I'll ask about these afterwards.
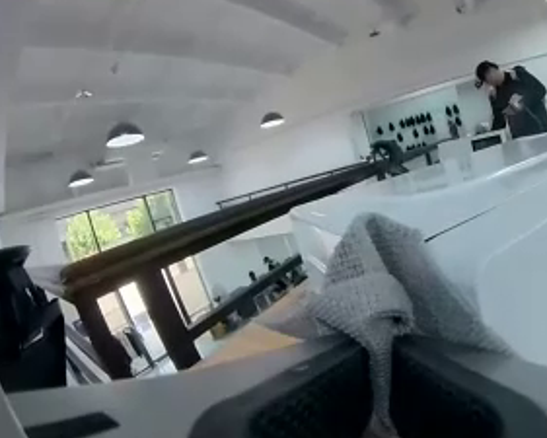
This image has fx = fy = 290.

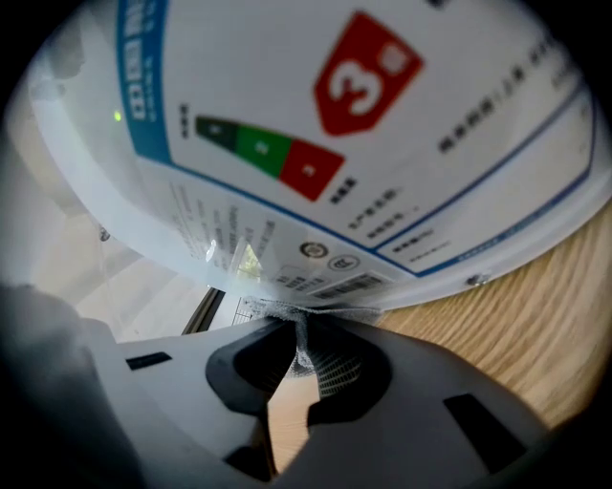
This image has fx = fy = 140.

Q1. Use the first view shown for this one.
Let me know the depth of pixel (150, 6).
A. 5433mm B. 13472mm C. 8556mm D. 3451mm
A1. D.

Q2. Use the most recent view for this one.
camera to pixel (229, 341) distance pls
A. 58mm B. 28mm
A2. A.

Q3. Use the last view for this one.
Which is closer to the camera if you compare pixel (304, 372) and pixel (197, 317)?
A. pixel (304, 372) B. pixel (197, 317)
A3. A.

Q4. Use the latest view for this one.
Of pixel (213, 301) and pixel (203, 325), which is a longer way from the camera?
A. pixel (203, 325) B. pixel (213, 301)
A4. B.

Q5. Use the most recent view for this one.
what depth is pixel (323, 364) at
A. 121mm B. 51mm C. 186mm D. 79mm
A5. D.

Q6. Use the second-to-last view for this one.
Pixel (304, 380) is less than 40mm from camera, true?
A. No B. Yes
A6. A.

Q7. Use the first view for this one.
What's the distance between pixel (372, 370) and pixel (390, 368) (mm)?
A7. 6mm

